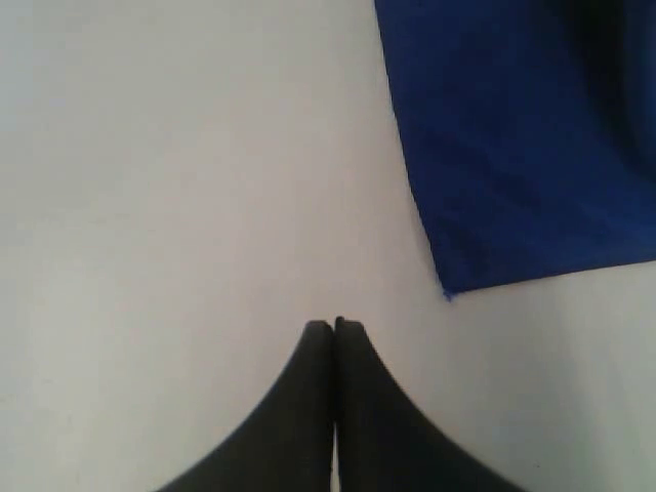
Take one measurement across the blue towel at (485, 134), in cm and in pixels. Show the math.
Physical size ≈ 12.7 cm
Opposite edges: (403, 149), (599, 115)
Size in the image = √((599 − 403)² + (149 − 115)²) = 199 px
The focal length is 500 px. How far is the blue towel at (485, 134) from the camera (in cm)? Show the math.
Distance from the camera = focal length × physical size / size in the image = 500 × 12.7 / 199 = 31.9 cm
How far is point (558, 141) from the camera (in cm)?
30.7
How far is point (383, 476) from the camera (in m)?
0.062
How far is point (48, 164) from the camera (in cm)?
26.9
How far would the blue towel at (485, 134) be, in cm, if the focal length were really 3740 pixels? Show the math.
Distance from the camera = focal length × physical size / size in the image = 3740 × 12.7 / 199 = 238.7 cm
